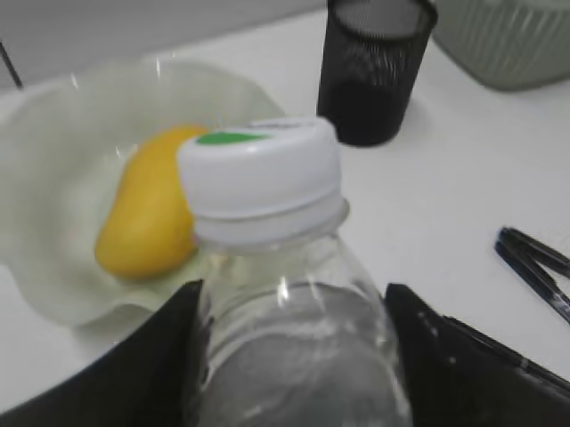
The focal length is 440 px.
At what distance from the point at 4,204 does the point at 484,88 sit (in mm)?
421

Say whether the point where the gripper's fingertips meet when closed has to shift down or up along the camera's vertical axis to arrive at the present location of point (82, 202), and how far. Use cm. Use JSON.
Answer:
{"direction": "up", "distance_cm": 2.8}

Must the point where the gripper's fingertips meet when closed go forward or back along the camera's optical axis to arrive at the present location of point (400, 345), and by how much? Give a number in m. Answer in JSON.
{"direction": "back", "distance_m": 0.019}

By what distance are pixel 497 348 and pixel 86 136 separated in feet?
1.019

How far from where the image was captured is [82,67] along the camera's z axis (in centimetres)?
41.6

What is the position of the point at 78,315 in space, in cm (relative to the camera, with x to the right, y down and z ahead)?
(-10.9, 6.2, 23.5)

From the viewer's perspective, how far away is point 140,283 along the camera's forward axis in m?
0.274

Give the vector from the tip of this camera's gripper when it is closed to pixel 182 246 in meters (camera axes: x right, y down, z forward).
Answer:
(-0.064, -0.002, 0.141)

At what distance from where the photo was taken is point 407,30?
35.3cm

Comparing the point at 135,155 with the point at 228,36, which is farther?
the point at 228,36

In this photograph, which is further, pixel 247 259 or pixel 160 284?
pixel 160 284

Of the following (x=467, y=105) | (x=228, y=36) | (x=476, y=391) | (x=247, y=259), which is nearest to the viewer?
(x=476, y=391)

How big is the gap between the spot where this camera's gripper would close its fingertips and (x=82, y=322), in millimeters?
158

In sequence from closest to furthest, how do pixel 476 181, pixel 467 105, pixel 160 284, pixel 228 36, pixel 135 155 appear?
pixel 160 284, pixel 135 155, pixel 476 181, pixel 467 105, pixel 228 36

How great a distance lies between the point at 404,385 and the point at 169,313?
5.5 centimetres

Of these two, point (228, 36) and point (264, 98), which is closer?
point (264, 98)

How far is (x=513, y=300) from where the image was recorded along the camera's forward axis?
287 millimetres

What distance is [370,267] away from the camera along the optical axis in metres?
0.301

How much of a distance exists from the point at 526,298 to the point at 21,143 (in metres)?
0.350

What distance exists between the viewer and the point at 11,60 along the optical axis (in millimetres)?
381

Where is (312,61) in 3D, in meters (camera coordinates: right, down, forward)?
(0.029, -0.144, 0.465)

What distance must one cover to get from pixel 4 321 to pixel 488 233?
0.328 metres

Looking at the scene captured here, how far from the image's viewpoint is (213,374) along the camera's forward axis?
0.333 ft

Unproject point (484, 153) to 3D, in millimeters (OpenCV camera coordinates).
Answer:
(170, -38, 377)

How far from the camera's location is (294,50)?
0.478m

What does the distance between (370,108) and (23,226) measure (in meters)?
0.254

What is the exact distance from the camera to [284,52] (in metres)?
0.475
